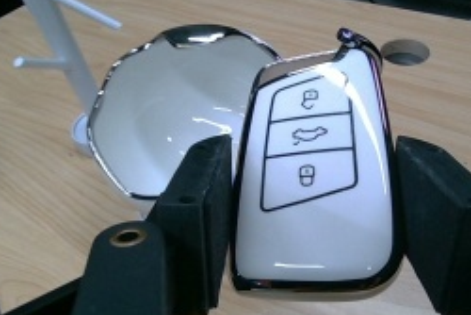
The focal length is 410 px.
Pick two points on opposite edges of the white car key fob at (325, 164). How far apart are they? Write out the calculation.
Actual size ≈ 3.8 cm
Edges: (240, 164), (390, 164)
Apparent size = 390 - 240 = 150 px
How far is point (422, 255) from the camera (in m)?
0.09
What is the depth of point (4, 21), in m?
0.57
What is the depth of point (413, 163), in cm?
8.9
